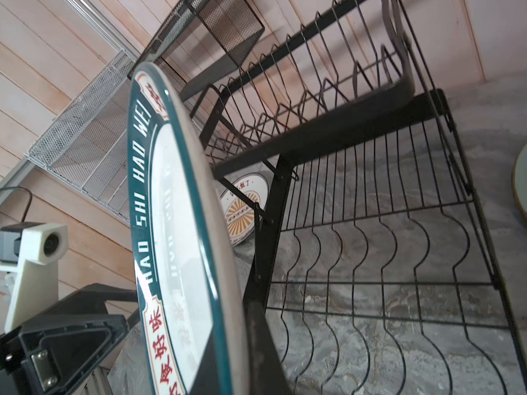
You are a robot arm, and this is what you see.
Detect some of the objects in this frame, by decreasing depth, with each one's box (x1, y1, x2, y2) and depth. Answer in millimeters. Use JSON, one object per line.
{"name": "metal mesh basket", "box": [26, 52, 133, 223], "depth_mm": 651}
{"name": "round orange patterned plate", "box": [220, 173, 269, 246], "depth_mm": 625}

